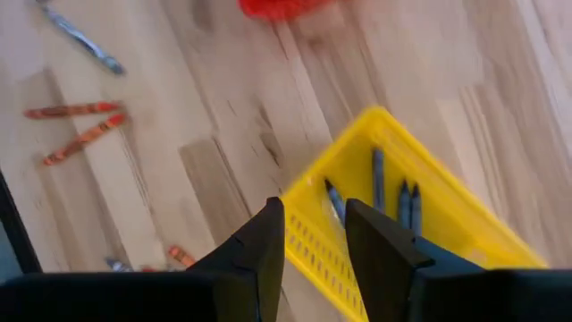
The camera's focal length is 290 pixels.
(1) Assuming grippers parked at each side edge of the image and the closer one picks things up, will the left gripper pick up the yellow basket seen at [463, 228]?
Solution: no
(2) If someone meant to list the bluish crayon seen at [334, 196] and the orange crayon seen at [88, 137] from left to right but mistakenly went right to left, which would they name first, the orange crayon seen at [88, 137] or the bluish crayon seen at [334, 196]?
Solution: the bluish crayon
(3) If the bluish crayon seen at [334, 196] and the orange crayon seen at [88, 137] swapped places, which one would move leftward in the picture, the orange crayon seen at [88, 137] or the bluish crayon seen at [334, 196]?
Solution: the bluish crayon
